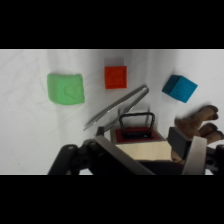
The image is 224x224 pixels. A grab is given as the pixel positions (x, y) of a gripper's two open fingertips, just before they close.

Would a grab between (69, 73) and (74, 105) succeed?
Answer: Yes

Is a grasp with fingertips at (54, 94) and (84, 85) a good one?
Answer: No

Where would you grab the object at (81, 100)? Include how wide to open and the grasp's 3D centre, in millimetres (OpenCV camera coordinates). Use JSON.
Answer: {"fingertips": [[65, 73], [68, 105]], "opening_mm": 90, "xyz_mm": [-128, -66, 341]}

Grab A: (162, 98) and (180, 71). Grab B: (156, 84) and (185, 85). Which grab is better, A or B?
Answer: A

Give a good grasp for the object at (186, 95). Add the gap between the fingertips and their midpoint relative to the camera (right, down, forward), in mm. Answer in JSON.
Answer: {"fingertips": [[170, 101], [184, 75]], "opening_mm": 82, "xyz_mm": [196, -75, 365]}

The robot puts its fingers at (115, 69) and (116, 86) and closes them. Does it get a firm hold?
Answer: No

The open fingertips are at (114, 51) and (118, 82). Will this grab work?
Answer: No

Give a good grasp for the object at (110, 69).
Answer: [[101, 78], [128, 77]]

